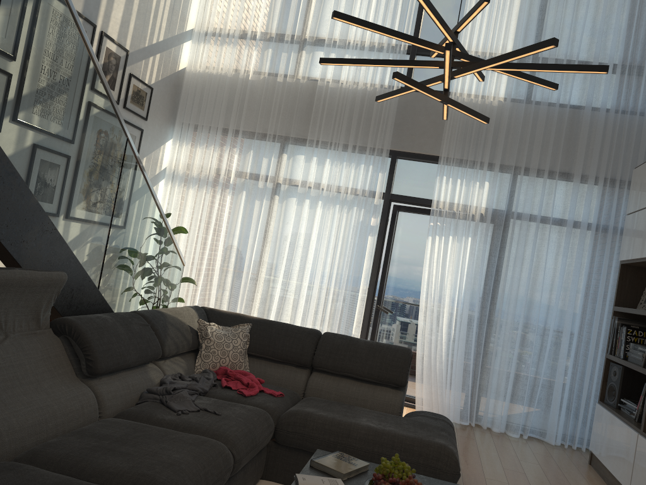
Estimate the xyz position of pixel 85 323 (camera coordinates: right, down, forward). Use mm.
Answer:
(-1154, 394, 2719)

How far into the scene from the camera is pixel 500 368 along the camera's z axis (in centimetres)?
510

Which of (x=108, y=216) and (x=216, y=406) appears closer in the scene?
(x=216, y=406)

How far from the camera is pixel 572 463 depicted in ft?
14.9

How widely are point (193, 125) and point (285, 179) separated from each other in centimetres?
118

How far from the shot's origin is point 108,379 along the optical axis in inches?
108

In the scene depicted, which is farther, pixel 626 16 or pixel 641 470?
pixel 626 16

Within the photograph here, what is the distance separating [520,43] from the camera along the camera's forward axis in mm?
5383

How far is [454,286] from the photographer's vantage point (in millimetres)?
5183

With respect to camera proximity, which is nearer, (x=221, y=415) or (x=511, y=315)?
(x=221, y=415)

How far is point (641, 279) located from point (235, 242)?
376 centimetres

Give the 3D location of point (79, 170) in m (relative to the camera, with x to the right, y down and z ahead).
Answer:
(-1.26, -0.37, 2.90)

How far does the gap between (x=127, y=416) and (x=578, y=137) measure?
4.50 meters

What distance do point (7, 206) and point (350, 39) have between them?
4.22 meters

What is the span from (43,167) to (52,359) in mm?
895

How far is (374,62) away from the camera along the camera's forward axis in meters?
2.47

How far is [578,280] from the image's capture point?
5027 mm

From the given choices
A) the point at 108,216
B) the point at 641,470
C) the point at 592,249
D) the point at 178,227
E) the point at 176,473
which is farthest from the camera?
the point at 178,227

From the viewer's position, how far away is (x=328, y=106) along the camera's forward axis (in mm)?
5599

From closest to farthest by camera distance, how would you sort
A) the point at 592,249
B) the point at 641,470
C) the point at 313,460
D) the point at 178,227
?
the point at 313,460 → the point at 641,470 → the point at 592,249 → the point at 178,227

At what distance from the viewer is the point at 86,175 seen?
2962 millimetres

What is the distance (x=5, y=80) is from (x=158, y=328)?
1.56 meters

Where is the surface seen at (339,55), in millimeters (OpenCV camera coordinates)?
(168, -1873, 5620)
